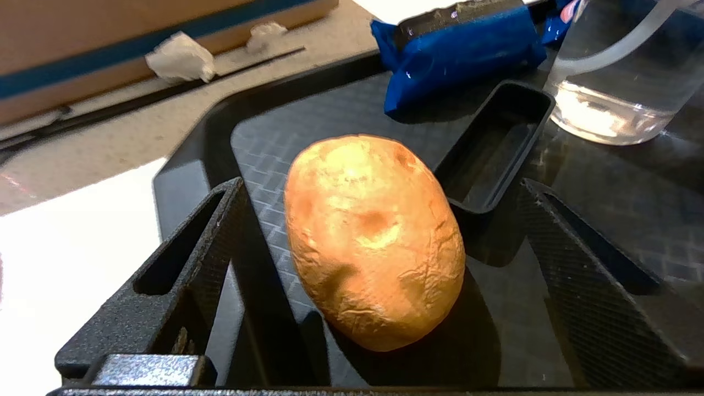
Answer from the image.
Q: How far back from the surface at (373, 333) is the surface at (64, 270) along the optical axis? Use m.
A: 0.068
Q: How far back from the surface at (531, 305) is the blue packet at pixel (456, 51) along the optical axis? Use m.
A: 0.060
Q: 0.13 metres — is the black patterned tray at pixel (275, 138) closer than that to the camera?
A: no
